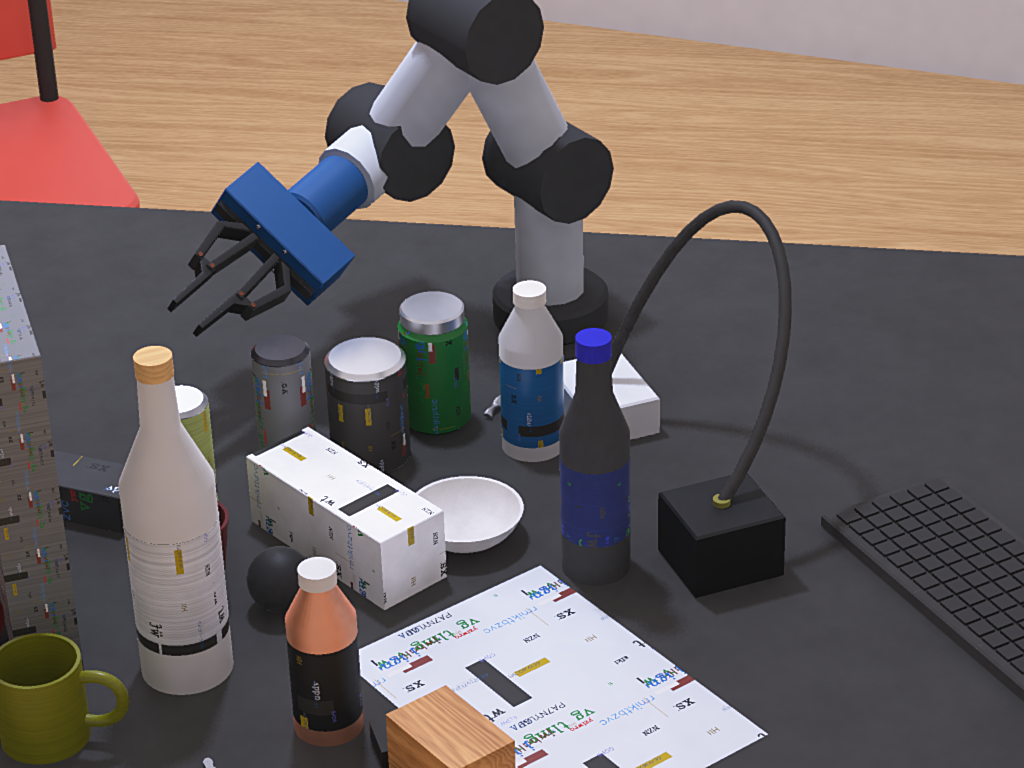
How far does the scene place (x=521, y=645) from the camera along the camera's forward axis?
2.216 m

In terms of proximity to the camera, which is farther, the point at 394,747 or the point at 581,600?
the point at 581,600

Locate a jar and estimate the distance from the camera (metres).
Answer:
(436, 362), 2.448 metres

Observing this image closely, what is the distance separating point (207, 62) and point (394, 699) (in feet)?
10.499

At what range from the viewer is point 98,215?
289.4 centimetres

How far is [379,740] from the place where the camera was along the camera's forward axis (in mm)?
2086

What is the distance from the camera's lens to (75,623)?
2176 millimetres

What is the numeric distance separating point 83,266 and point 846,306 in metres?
0.800

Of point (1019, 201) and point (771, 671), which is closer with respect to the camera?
point (771, 671)

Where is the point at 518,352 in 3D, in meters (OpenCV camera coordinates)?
(0.006, -0.028, 2.395)

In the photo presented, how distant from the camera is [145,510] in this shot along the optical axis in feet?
6.819

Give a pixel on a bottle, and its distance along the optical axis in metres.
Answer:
[323, 658], 2.064 metres

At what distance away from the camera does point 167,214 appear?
2892 mm

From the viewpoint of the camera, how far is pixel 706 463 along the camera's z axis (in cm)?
244.4

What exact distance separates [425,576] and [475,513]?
0.114 meters

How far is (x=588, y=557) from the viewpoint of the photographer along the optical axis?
227.1 cm

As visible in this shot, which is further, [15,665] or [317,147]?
[317,147]

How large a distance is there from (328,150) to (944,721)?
0.830 meters

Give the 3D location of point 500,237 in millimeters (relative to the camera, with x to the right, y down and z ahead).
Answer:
(-12, -156, 2827)
